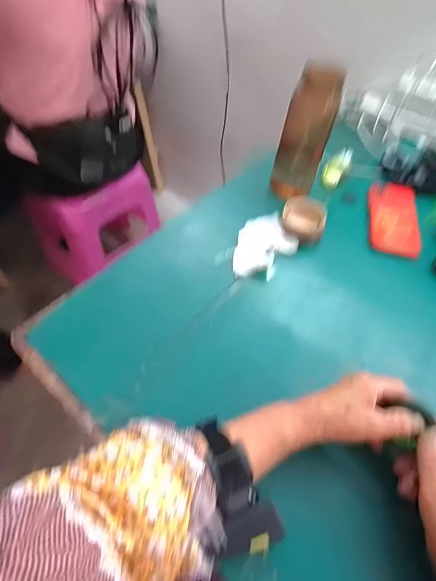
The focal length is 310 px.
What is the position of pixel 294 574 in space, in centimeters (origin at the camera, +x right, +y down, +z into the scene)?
(6.7, 24.7, 26.8)

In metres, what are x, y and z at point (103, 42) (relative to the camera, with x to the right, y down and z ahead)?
(-0.240, -0.520, 0.667)

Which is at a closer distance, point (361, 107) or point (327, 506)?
point (327, 506)

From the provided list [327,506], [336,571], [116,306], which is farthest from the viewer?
[116,306]

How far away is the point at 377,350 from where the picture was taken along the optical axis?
15.75 inches

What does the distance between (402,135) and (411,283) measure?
0.451 metres

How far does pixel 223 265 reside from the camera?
46.0 cm

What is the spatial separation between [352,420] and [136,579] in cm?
21.2

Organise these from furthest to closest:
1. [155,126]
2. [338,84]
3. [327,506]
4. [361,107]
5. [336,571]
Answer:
[155,126] > [361,107] > [338,84] > [327,506] > [336,571]

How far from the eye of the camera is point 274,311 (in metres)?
0.430

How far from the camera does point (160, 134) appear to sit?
4.272 feet

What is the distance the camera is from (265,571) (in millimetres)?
270

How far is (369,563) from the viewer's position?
0.900 feet

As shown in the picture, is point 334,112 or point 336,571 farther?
point 334,112

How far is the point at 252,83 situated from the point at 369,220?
0.661m

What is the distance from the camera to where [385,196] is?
561mm

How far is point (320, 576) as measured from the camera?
27.0 cm

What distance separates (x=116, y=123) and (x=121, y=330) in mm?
626

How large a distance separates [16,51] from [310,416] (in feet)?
2.701

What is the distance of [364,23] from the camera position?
0.802m

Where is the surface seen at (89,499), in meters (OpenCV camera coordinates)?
(-0.089, 0.145, 0.215)

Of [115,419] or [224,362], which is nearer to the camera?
[115,419]

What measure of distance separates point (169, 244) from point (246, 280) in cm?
12.3
